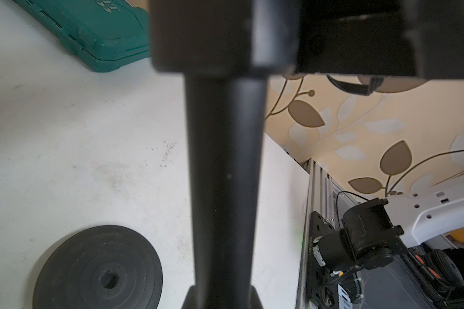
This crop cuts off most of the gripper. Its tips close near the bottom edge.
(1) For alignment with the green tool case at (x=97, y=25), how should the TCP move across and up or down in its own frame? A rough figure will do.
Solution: Shift 19 centimeters left and 13 centimeters up.
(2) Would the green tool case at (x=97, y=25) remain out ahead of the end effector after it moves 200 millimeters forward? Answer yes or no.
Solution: Yes
